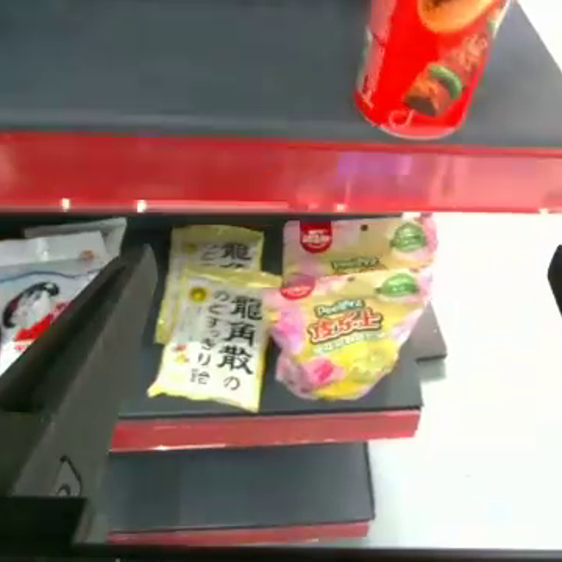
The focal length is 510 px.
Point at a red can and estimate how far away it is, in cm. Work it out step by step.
Pixel: (428, 63)
Edge pixels: (364, 54), (481, 73)
Size in pixels = √((481 − 364)² + (73 − 54)²) = 119 px
Real size ≈ 6.0 cm
Distance = focal length × real size ÷ size in pixels = 510 × 6.0 ÷ 119 = 25.7 cm
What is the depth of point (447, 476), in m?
1.173
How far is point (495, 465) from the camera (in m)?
1.201
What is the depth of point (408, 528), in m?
1.104
